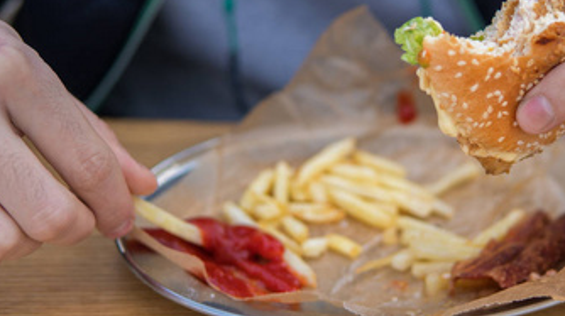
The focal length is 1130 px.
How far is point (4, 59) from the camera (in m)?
0.535
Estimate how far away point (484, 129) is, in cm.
57.2
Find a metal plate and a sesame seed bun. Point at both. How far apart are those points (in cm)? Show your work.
Metal plate: at (268, 311), depth ≈ 58.7 cm
Sesame seed bun: at (501, 71), depth ≈ 55.7 cm
Difference across the image ≈ 16.9 cm
Depth difference = 58.7 − 55.7 = 3.0 cm
Straight-line distance = √(difference across the image² + depth difference²) = √(16.9² + 3.0²) = 17.2 cm
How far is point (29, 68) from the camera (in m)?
0.544
